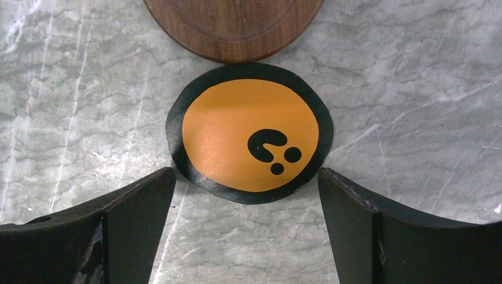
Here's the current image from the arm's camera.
Tell me the width of the black orange-faced coaster in the real world. Answer: 8.8 cm
How far away does the black orange-faced coaster sit from the point where this was shot? Answer: 14.1 cm
